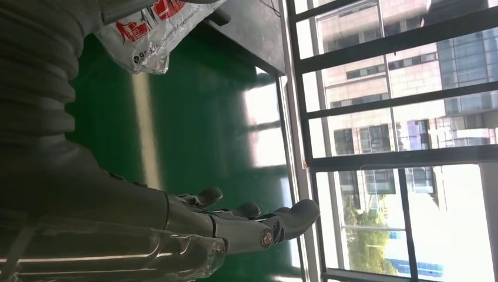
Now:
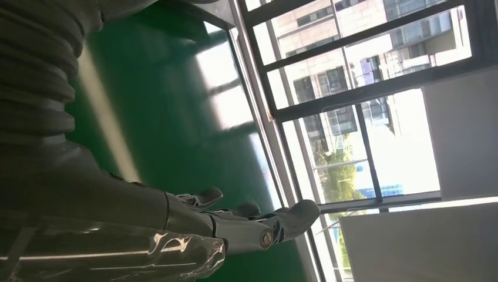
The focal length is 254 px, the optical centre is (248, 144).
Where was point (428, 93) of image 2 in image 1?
[485, 169]
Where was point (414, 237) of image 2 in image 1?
out of view
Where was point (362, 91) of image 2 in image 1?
[407, 155]
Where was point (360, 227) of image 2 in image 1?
out of view
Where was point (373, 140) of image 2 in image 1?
[414, 208]
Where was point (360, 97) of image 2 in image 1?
[404, 162]
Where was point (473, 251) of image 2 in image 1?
out of view
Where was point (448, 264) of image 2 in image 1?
out of view
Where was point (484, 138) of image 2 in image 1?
out of view
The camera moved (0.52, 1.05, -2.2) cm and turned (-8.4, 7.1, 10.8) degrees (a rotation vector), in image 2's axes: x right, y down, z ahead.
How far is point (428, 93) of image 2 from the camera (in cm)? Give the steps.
Match in image 1: (485, 169)
Lens distortion: small
Corrected for the turn = (485, 169) rotated by (8.4, -7.1, -10.8) degrees = (431, 93)
Parallax in x = 431 - 428 = 3 px, too small to triangulate
Depth ≈ 231.8 cm
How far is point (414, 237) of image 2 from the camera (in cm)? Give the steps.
Match in image 1: out of view, so can't triangulate
Depth ≈ 251.5 cm
